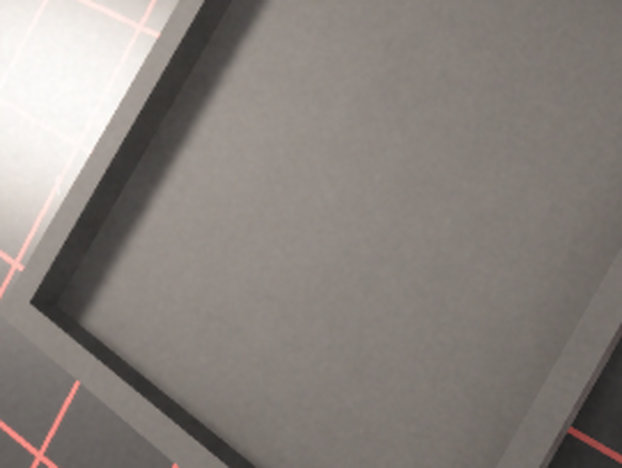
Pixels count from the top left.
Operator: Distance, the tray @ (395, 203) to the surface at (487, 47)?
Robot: Around 4.4 centimetres.
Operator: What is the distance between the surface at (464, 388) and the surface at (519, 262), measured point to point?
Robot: Around 3.1 centimetres.
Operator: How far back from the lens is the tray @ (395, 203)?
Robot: Around 19.5 centimetres.
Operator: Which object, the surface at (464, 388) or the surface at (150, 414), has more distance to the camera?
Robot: The surface at (150, 414).
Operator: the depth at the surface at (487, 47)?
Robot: Around 19.0 centimetres.
